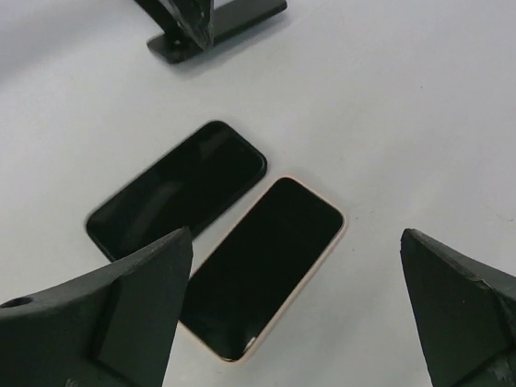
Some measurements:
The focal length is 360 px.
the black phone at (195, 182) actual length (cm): 15
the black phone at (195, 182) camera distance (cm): 31
